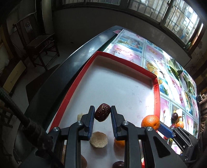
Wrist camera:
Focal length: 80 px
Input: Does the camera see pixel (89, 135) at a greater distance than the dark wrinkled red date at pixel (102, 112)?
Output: no
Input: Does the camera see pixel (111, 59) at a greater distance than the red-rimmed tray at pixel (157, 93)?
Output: yes
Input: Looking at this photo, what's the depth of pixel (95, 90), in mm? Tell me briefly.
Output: Pixel (95, 90) appears at a camera distance of 182 mm.
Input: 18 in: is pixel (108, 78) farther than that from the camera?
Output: no
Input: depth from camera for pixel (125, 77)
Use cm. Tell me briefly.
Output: Seen from the camera, pixel (125, 77) lies at a depth of 21.3 cm.
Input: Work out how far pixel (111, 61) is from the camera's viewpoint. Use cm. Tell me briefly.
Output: Measured from the camera, pixel (111, 61) is 22.2 cm away.
